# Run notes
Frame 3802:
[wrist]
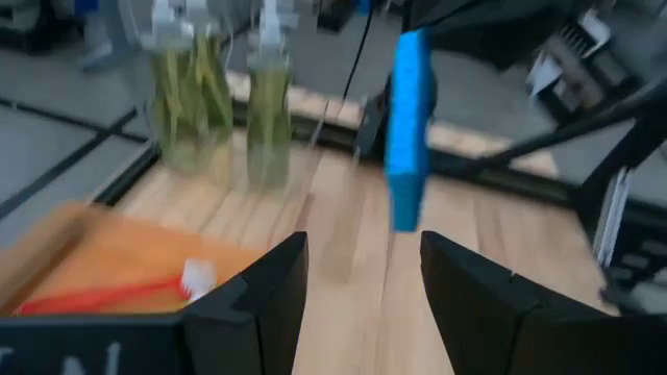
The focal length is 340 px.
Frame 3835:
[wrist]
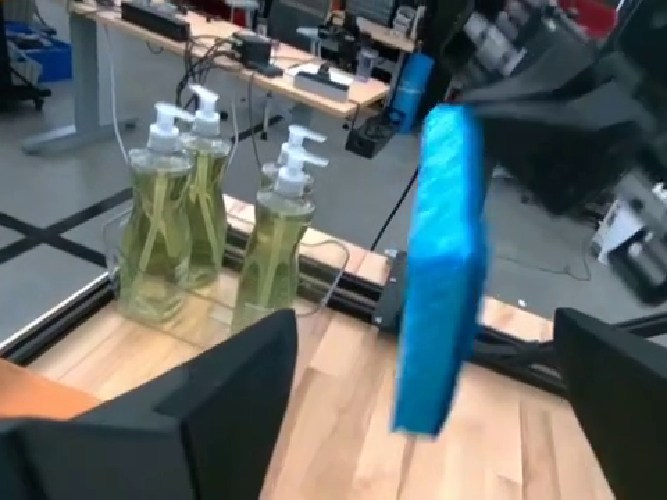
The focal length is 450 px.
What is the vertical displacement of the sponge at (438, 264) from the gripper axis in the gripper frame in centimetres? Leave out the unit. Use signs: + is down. -2.1
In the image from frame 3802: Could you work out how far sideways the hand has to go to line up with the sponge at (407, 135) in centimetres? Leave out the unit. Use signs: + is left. -2.0
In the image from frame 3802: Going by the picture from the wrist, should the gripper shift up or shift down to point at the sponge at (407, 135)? up
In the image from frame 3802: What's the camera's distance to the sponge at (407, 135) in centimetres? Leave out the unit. 14.7
